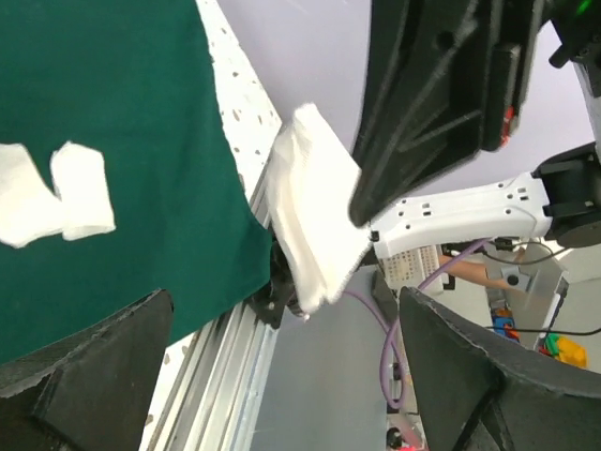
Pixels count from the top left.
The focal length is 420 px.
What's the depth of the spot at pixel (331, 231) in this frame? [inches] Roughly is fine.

about 7 inches

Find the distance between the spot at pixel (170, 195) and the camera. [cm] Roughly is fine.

about 42 centimetres

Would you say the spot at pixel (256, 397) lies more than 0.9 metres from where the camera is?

nope

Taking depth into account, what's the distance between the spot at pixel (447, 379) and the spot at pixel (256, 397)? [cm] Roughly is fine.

about 41 centimetres

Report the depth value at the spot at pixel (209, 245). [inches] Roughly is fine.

about 18 inches

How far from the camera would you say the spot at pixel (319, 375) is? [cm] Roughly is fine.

about 62 centimetres

